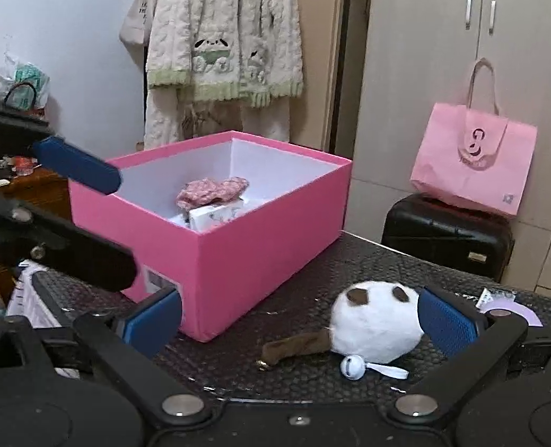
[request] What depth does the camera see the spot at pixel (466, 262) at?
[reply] 37.0 in
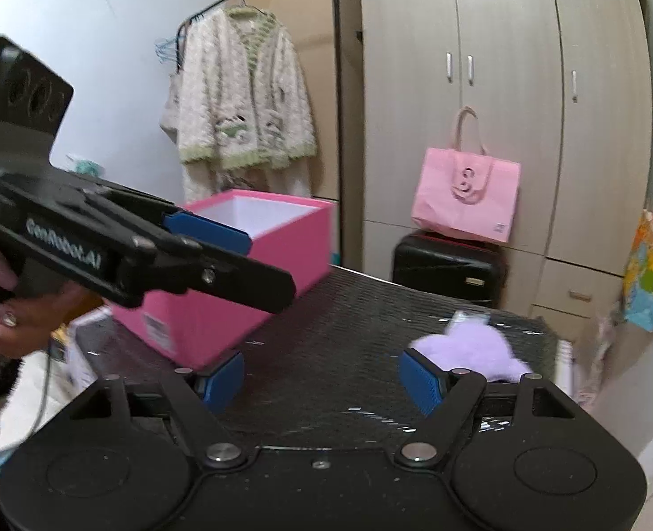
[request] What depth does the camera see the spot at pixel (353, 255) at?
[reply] 56.3 in
